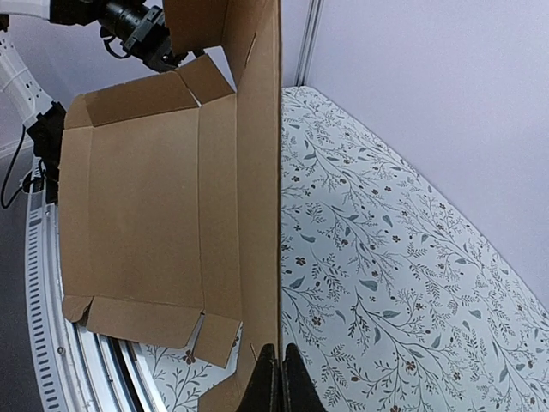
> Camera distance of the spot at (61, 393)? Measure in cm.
approx. 25.5 centimeters
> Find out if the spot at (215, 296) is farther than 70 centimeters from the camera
no
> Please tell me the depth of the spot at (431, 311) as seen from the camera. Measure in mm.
approx. 424 millimeters
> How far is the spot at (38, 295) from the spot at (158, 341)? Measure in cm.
approx. 24.1 centimeters
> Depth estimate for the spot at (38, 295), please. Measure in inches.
approx. 13.2 inches
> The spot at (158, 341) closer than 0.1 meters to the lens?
no
